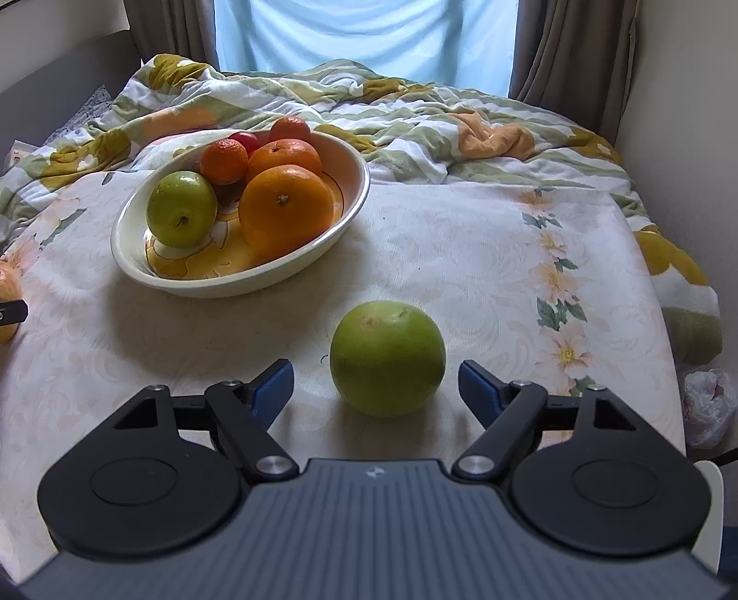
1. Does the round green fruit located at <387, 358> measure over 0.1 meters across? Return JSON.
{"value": false}
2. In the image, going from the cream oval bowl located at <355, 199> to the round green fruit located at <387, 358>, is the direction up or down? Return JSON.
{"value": "down"}
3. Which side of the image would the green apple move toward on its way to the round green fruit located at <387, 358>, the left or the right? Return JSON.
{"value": "right"}
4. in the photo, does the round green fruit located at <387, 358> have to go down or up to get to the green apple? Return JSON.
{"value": "up"}
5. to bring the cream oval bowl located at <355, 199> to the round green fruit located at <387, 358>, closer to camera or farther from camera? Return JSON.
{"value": "closer"}
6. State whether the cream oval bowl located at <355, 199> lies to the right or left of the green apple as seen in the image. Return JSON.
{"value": "right"}
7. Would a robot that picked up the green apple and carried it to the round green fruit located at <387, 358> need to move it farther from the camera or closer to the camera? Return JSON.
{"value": "closer"}
